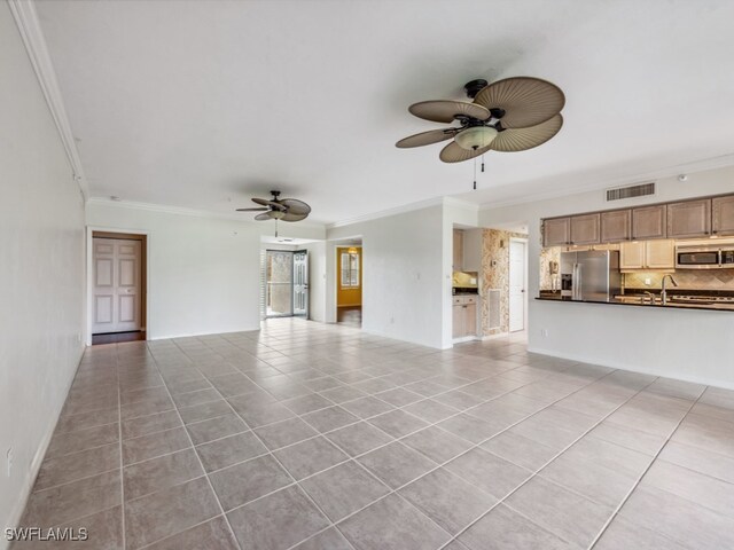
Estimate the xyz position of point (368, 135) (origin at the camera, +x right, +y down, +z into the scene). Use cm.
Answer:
(2, -138, 329)

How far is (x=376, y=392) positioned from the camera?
3705mm

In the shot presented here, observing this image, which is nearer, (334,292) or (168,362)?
(168,362)

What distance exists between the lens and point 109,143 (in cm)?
355

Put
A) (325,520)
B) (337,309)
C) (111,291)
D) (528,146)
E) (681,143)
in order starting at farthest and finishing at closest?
(337,309)
(111,291)
(681,143)
(528,146)
(325,520)

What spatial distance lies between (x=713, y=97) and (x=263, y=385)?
497 cm

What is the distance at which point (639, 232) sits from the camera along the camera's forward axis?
4523 mm

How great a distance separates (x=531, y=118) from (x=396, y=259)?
4.83 m

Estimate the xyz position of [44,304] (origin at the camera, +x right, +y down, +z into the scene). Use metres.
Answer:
(-2.41, 0.22, 2.47)

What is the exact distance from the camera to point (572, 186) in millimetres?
5035

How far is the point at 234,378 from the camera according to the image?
13.8 ft

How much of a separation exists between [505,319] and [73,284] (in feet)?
25.2

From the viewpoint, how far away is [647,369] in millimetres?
4453

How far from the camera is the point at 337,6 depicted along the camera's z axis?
173 centimetres

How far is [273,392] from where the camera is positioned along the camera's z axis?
369cm

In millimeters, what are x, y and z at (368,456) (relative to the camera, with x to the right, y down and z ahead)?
(12, 1313, 2389)

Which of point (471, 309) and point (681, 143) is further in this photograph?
point (471, 309)

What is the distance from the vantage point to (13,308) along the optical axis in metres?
1.74

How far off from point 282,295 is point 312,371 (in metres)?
6.15

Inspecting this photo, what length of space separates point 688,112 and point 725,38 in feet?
3.54

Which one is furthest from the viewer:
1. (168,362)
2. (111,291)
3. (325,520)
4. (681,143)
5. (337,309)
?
(337,309)

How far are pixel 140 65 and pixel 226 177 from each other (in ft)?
8.21
